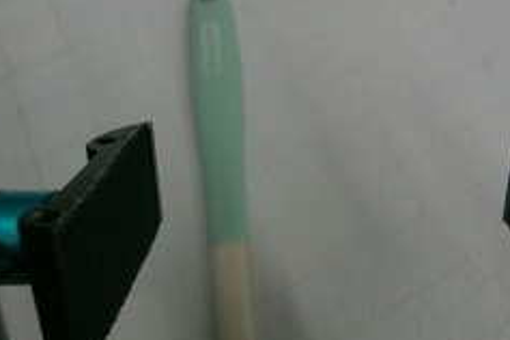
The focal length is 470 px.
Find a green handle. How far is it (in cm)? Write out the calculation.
Location: (216, 74)
Opposite edges: (197, 116), (241, 111)
Size in pixels = sqrt((241 - 197)**2 + (116 - 111)**2) = 44 px
True size ~ 1.6 cm
Depth = focal length * true size / size in pixels = 470 * 1.6 / 44 = 17.1 cm
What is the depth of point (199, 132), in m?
0.167
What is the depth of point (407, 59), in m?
0.181
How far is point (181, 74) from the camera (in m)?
0.177
